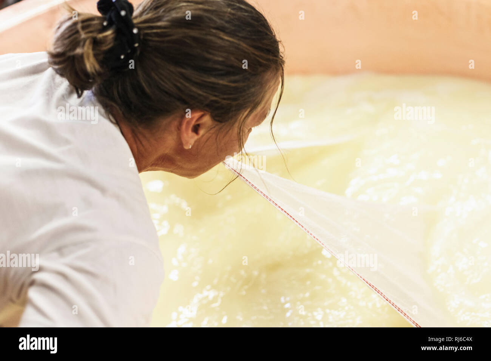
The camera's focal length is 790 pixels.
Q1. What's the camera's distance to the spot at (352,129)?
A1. 69.6 inches

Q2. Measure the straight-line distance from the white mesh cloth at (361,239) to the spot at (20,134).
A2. 23.4 inches

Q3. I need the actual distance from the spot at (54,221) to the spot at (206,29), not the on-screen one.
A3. 12.3 inches

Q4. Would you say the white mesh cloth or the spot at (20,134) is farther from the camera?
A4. the white mesh cloth

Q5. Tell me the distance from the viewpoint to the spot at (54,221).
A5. 37.6 inches

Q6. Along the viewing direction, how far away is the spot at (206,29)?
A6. 40.6 inches

